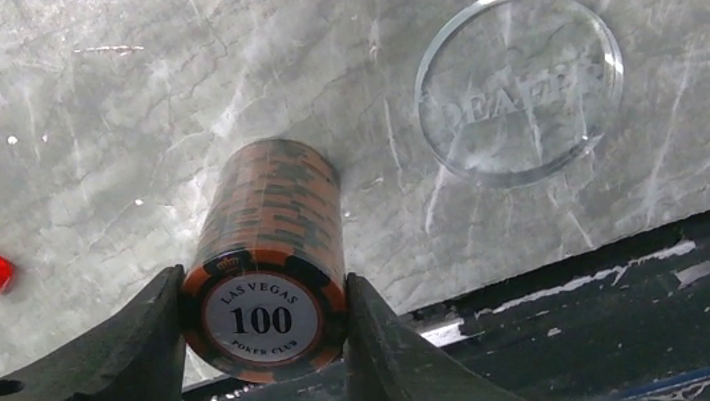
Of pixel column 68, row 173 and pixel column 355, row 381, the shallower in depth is pixel column 355, row 381.
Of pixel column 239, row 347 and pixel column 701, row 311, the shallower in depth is pixel column 239, row 347.
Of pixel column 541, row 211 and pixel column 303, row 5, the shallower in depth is pixel column 303, row 5.
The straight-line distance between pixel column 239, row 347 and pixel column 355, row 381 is 3.2 cm.
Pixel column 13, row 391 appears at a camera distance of 6.7 cm.
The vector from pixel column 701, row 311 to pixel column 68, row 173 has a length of 22.9 cm.
